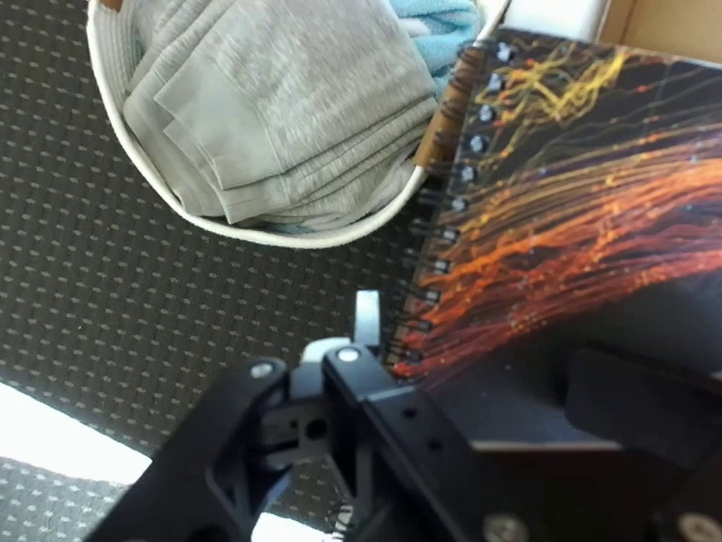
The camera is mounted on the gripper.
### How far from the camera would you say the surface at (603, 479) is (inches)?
The camera is 3.5 in from the surface at (603, 479).

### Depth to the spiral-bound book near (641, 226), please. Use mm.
Looks like 133 mm.

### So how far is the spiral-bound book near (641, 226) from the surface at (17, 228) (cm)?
Looks like 88.4 cm.

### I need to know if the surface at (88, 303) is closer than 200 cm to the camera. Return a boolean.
True

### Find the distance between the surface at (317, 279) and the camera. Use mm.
Its depth is about 793 mm.

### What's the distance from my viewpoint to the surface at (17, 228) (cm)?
81.2 cm or so.

